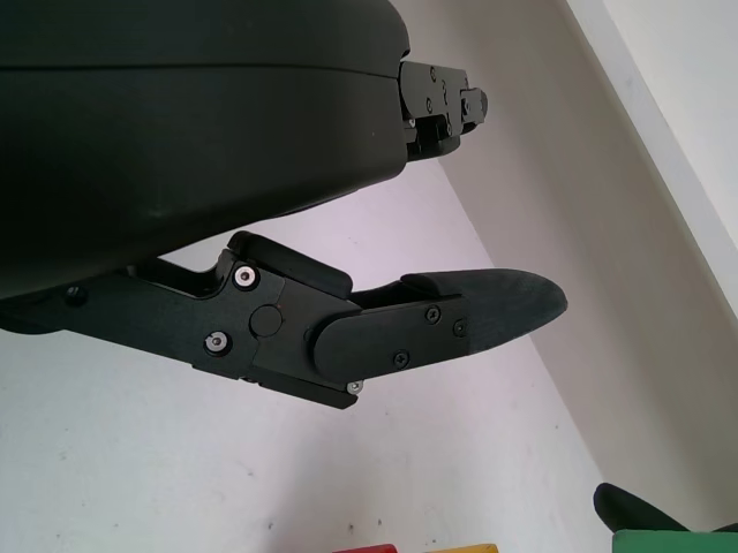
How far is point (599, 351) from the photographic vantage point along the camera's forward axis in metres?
0.589

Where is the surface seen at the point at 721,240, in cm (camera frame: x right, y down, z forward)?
(38.8, -3.5, 49.2)

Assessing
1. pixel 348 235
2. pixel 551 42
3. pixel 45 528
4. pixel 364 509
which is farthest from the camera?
pixel 551 42

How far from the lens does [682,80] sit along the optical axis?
48.2cm

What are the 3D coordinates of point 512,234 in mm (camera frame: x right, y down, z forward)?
(188, -50, 589)

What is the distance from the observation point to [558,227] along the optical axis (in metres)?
0.572

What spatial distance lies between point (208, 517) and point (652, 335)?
57.1 cm

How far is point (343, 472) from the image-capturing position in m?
0.250

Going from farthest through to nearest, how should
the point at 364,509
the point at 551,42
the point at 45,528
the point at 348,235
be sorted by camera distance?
the point at 551,42
the point at 348,235
the point at 364,509
the point at 45,528

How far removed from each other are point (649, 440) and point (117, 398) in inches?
25.86

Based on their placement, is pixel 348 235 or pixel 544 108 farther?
pixel 544 108

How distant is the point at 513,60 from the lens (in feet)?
1.797

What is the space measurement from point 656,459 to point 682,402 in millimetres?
88

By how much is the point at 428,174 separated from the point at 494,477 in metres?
0.336

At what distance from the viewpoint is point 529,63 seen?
541 mm

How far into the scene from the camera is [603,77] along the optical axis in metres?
0.507

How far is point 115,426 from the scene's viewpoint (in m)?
0.171

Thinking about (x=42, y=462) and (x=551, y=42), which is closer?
(x=42, y=462)

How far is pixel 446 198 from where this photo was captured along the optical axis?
0.558 meters

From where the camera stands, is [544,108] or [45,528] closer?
[45,528]

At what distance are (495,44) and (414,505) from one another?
1.708 feet

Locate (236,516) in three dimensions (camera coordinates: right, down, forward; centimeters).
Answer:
(-5.7, 10.5, 19.4)

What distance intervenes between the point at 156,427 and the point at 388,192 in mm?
312
